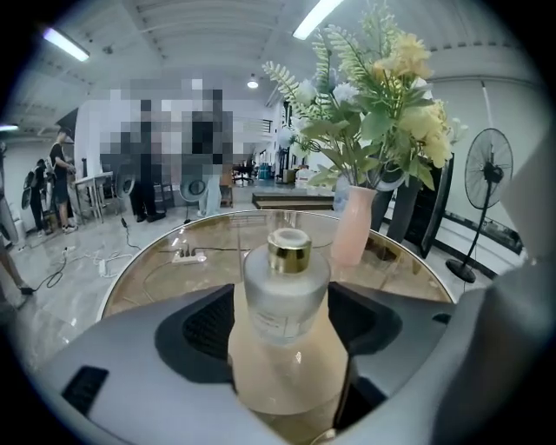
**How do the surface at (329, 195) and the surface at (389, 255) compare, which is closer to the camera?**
the surface at (389, 255)

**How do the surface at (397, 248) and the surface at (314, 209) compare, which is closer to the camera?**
the surface at (397, 248)

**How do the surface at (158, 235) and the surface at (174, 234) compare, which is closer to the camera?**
the surface at (174, 234)

